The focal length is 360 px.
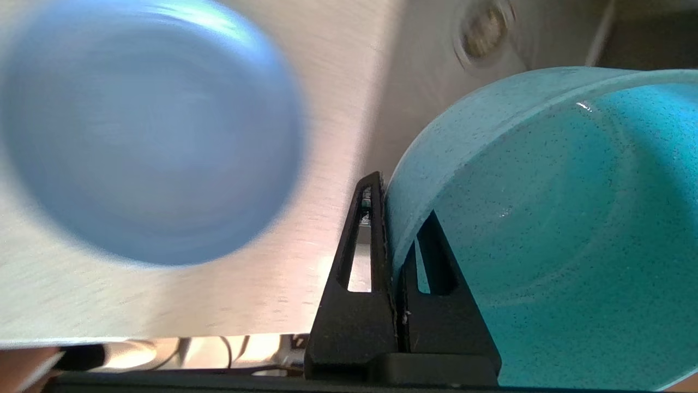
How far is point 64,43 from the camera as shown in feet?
0.780

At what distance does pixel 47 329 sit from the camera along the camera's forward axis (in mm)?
295

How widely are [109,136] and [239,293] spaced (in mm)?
175

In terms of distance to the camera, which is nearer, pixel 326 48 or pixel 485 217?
pixel 485 217

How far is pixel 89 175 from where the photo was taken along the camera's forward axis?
0.844 ft

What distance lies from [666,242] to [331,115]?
24.3 centimetres

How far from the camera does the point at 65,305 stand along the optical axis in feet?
0.960

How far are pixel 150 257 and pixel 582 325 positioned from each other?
11.61 inches

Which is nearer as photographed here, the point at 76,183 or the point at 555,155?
the point at 555,155

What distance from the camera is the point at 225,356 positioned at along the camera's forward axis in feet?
1.232

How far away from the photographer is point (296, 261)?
13.82 inches

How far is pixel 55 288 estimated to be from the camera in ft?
0.934

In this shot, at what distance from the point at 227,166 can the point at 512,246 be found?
22.0cm

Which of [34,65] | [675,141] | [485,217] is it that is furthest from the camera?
[34,65]

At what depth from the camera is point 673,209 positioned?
5.91 inches

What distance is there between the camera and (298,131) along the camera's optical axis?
30.5cm

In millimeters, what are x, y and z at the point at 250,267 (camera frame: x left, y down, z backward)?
(94, 63, -336)

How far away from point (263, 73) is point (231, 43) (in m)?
0.031

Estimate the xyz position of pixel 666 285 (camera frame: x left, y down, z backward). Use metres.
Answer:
(-0.137, 0.036, -0.152)

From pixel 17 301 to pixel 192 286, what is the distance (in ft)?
0.418

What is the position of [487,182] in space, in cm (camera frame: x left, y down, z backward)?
(-6.5, -0.9, -16.5)

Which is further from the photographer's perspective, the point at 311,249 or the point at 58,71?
the point at 311,249

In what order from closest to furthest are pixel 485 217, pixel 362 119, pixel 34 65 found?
pixel 485 217, pixel 34 65, pixel 362 119
